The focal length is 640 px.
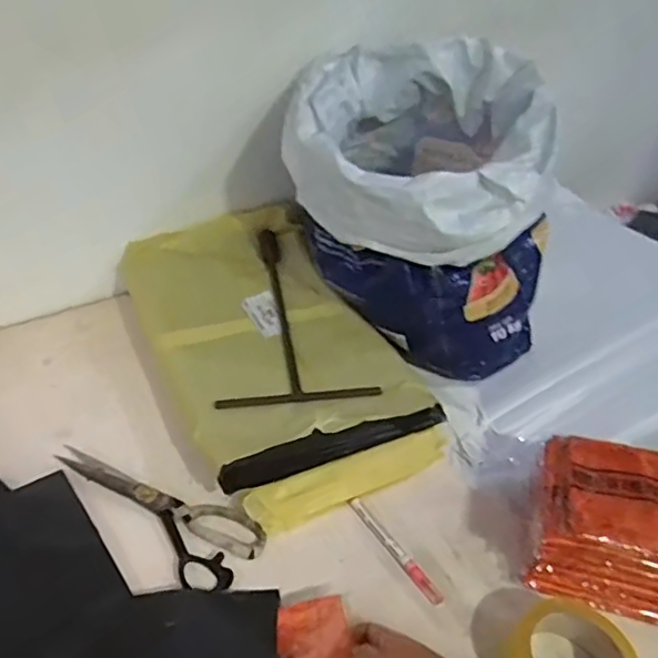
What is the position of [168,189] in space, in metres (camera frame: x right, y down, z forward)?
(-0.208, -0.178, 0.818)

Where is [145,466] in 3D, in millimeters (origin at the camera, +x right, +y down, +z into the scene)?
(-208, 156, 694)

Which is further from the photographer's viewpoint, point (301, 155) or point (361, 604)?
point (301, 155)

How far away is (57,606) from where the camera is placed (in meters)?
0.558

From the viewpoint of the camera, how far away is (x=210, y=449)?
0.643 meters

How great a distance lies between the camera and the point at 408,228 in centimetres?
65.8

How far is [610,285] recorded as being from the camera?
3.661 ft

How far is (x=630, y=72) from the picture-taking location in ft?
4.369

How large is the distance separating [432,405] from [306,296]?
8.71 inches

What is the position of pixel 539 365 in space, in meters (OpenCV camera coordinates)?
(0.397, 0.073, 1.250)

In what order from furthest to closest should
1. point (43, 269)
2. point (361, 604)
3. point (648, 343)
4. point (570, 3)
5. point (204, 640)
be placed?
point (570, 3) → point (648, 343) → point (43, 269) → point (361, 604) → point (204, 640)

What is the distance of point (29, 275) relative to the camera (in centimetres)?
79.5

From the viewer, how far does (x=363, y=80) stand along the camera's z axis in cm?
80.3

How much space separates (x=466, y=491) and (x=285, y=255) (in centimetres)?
38.6

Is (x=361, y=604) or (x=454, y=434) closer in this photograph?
(x=361, y=604)

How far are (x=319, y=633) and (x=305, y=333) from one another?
1.147 feet

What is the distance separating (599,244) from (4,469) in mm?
957

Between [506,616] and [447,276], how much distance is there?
351 mm

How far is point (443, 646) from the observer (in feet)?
1.883

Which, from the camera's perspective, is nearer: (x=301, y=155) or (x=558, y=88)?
(x=301, y=155)

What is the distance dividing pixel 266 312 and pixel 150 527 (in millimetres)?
299

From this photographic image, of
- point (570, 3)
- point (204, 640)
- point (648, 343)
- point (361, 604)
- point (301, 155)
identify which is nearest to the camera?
point (204, 640)

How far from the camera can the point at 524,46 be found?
143.3 cm
